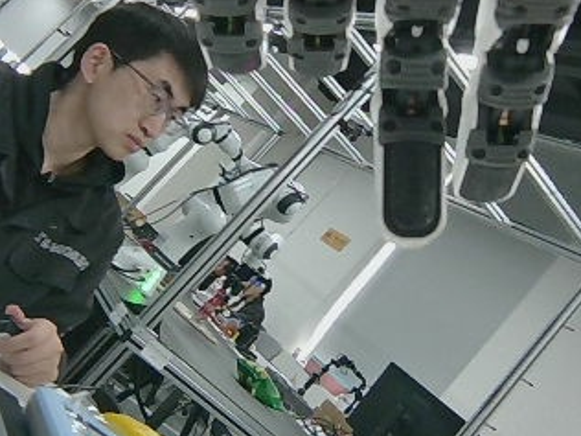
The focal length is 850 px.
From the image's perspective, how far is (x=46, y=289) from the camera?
1368 millimetres

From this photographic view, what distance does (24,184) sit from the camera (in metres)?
1.357

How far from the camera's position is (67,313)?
4.656ft

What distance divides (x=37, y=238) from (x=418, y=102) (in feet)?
4.055

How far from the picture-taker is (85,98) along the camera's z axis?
52.51 inches

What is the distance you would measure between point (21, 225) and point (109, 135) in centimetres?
19.6

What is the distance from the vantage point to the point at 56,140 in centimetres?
135.8

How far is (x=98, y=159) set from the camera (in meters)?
1.452

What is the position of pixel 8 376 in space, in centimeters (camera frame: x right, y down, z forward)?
(-32.7, 18.3, 101.4)

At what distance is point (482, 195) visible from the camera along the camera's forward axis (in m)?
0.233

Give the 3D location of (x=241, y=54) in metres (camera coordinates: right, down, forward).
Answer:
(-0.013, -0.044, 0.228)

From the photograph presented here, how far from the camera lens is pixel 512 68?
19.3 cm

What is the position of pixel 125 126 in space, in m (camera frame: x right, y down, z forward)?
(-0.258, -0.145, 1.340)

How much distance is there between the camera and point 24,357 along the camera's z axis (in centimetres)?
100.5

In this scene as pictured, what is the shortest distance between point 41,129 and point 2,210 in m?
0.138

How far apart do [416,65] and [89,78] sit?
1.196m
